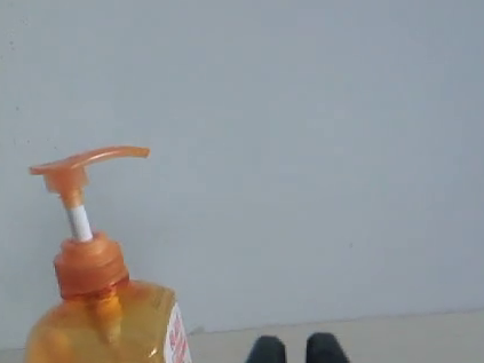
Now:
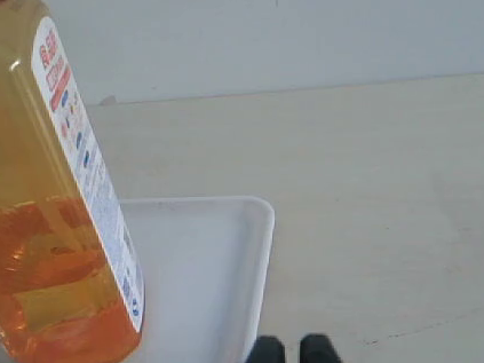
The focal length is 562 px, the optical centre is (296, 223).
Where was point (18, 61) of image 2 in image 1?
[155, 350]
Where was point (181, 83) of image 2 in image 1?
[264, 313]
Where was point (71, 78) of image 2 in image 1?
[186, 348]
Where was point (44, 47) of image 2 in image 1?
[172, 331]
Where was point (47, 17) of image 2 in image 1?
[175, 304]
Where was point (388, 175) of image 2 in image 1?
out of view
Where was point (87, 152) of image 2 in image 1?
out of view
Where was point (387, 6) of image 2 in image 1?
[450, 246]
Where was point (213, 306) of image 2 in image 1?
out of view
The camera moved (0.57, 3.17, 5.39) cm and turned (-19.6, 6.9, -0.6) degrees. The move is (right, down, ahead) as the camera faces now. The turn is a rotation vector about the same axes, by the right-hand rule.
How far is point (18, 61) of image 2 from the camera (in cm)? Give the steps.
In image 1: (155, 350)
Lens distortion: small
With the camera's turn undone = (155, 350) rotated by (19.6, -6.9, 0.6) degrees = (83, 154)
Disparity in y = 154 - 61 = 93 px
Pixels from centre = 154 - 223 = -69 px
Depth = (focal length * move down - pixels from centre * move ahead) / disparity = (562 * 3.17 - (-69) * 5.39) / 93 = (1781.54 - (-371.91)) / 93 = 2153.45 / 93 = 23.2 cm
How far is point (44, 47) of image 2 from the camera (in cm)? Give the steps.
In image 1: (172, 331)
Lens distortion: small
With the camera's turn undone = (172, 331) rotated by (19.6, -6.9, 0.6) degrees = (99, 135)
Disparity in y = 135 - 47 = 88 px
Pixels from centre = 135 - 223 = -88 px
Depth = (focal length * move down - pixels from centre * move ahead) / disparity = (562 * 3.17 - (-88) * 5.39) / 88 = (1781.54 - (-474.32)) / 88 = 2255.86 / 88 = 25.6 cm
